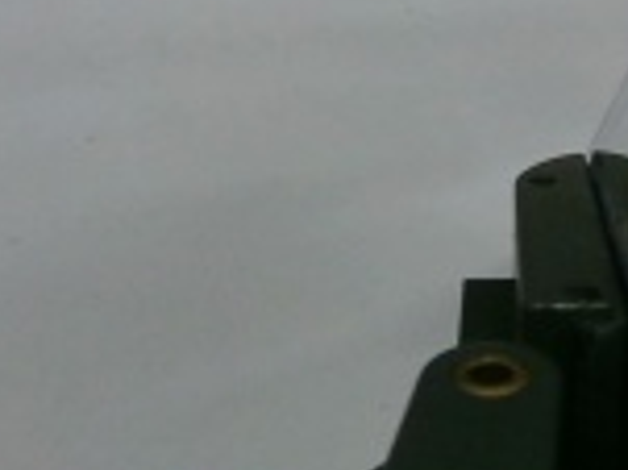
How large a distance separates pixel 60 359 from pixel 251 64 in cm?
7.5

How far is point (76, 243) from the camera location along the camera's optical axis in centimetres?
18.0

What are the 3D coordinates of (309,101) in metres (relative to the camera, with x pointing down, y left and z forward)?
(-0.029, 0.000, 0.201)

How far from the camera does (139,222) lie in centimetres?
18.3

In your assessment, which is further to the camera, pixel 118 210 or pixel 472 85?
pixel 472 85

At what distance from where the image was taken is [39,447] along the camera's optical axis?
0.162 metres

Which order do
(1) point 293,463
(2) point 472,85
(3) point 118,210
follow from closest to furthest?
(1) point 293,463 < (3) point 118,210 < (2) point 472,85

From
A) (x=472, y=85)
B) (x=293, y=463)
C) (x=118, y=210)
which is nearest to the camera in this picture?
(x=293, y=463)

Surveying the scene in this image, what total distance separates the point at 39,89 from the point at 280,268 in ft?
0.207

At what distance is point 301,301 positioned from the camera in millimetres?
177

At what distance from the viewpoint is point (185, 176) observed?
19.0cm

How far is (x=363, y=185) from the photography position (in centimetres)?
19.1

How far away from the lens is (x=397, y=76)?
0.677 ft

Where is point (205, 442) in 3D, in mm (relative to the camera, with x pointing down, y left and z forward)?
(35, 17, 163)

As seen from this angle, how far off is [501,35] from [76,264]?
109 mm

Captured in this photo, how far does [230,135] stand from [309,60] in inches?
1.07

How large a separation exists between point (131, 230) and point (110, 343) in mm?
23

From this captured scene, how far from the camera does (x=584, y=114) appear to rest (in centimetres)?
20.5

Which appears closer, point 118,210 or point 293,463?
point 293,463

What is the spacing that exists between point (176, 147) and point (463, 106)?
0.063 meters

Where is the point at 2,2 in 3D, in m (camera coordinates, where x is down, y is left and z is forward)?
(-0.050, 0.065, 0.209)

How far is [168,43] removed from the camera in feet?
0.679
